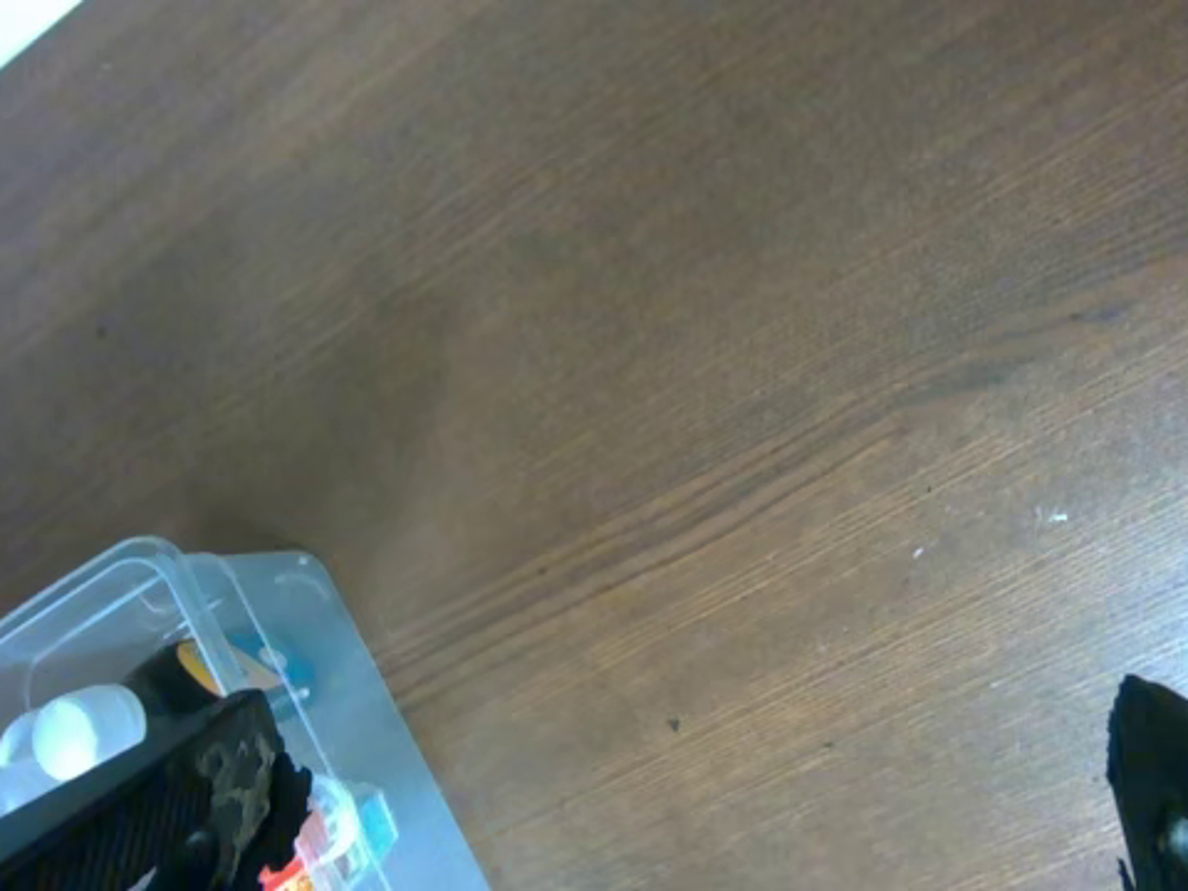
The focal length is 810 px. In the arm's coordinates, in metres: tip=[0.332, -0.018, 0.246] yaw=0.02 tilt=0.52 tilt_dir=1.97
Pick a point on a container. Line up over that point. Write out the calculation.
Container: at (251, 605)
Where the gripper would land: (790, 552)
Offset right in the image ≈ -0.211 m
Offset up in the image ≈ -0.020 m
Image right, in the arm's axes = (cos(yaw), sin(yaw)) = (cos(0.02), sin(0.02)) = (1.000, 0.020)
Image up, in the arm's axes = (-sin(yaw), cos(yaw)) = (-0.020, 1.000)
Move = offset right × image right + offset up × image up = -0.211 × (1.000, 0.020) + (-0.020) × (-0.020, 1.000) = (-0.211, -0.024) m
New position = tip + move = (0.332, -0.018) + (-0.211, -0.024) = (0.121, -0.042) m
Length of the move = √((-0.211)² + (-0.024)²) = 0.212 m
Lined up to begin with (within 0.02 m)? 0.212 ≥ 0.02, so no
